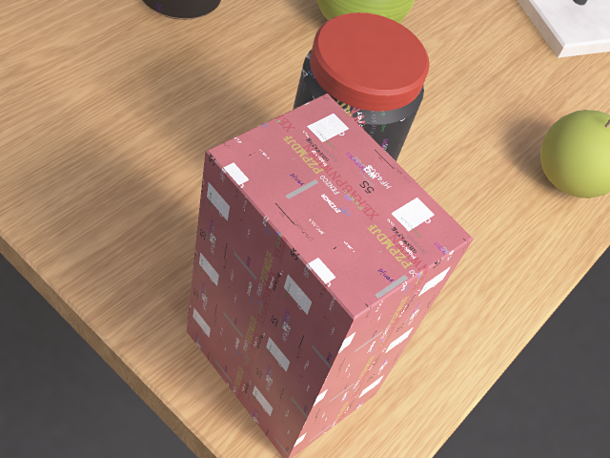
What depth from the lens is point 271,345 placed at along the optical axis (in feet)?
1.15

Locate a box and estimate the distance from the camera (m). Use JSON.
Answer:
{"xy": [313, 268], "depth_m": 0.287}

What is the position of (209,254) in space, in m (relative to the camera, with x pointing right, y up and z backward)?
(-0.045, -0.012, -0.359)

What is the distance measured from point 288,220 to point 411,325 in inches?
3.76

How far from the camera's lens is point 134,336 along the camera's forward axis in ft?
1.42

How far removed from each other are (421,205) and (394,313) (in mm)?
46

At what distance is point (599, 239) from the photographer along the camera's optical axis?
21.12 inches

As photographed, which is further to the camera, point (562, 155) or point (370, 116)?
point (562, 155)

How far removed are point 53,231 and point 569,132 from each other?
1.134 feet

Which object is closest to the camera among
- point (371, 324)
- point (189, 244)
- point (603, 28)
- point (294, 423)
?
point (371, 324)

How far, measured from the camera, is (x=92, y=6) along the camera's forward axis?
0.58 meters

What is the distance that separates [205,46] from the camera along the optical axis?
0.58m

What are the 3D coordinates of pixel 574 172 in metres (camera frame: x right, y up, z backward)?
(0.184, 0.039, -0.520)

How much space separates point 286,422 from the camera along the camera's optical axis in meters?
0.38

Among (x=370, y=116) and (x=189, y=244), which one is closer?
(x=370, y=116)

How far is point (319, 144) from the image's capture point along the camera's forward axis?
0.32 meters

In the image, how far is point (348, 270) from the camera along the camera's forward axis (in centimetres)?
28.9

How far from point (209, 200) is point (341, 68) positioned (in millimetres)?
103
